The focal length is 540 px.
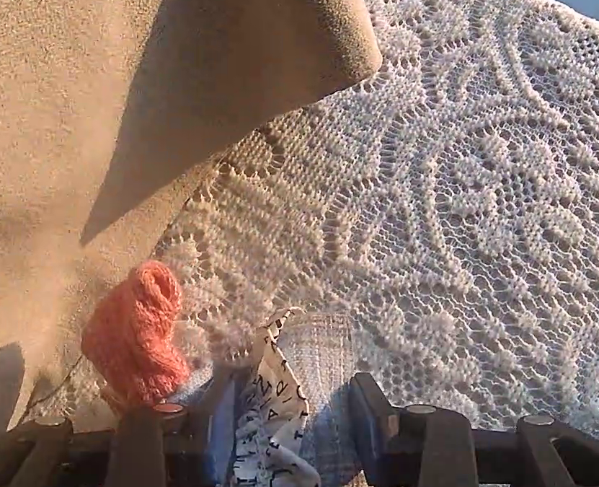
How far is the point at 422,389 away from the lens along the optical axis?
0.526ft

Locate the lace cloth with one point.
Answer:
[535, 202]

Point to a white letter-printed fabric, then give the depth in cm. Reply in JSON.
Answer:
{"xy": [275, 449], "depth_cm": 11.5}

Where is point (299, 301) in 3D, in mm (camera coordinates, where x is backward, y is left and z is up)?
(-175, 0, -19)

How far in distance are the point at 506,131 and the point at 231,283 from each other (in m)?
0.11

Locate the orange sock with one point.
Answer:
(138,333)

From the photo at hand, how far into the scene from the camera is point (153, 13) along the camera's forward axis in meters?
0.14

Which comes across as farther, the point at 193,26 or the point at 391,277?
the point at 391,277

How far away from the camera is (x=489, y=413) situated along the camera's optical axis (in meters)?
0.16

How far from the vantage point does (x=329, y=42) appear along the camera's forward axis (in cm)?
15.9

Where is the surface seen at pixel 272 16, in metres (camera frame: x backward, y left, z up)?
(-0.154, 0.008, 0.069)

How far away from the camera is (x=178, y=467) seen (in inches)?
3.18

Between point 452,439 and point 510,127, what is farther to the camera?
point 510,127

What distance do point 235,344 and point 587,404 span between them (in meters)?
0.12

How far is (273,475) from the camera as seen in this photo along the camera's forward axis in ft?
0.37

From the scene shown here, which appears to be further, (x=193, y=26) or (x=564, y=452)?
(x=193, y=26)

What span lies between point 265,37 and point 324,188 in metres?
0.06

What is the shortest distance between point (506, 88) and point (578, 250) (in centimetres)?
6.6

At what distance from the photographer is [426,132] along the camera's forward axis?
0.609 ft

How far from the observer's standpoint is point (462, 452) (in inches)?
3.04
